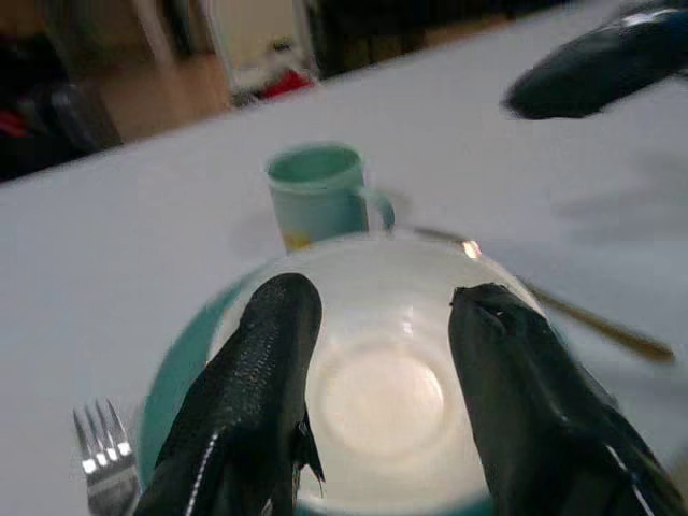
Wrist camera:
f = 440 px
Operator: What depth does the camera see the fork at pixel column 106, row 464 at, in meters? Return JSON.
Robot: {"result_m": 0.234}
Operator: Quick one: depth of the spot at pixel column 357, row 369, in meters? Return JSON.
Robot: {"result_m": 0.241}
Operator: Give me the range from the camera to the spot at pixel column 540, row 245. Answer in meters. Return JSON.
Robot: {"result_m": 0.347}
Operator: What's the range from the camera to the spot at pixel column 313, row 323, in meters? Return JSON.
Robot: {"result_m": 0.090}
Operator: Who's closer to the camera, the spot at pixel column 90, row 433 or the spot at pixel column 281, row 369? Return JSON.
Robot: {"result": "spot at pixel column 281, row 369"}
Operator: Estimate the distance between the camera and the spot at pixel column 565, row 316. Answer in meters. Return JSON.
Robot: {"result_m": 0.282}
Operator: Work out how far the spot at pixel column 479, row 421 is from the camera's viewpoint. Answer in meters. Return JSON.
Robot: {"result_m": 0.079}
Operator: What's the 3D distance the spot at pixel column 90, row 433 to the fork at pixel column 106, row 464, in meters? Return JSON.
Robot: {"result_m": 0.028}
